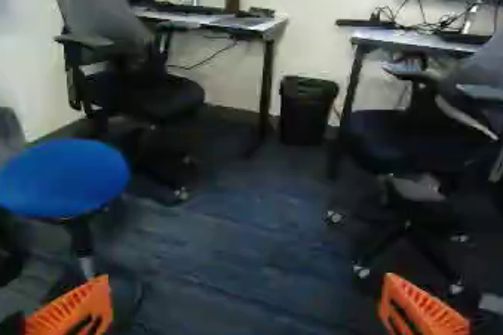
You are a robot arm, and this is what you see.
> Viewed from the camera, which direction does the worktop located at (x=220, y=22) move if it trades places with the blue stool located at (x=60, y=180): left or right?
left
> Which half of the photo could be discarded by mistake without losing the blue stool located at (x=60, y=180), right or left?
right
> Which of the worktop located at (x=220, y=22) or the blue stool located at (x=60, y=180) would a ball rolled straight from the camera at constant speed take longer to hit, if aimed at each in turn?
the worktop
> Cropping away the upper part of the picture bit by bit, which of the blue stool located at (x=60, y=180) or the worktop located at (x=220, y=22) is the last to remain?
the blue stool
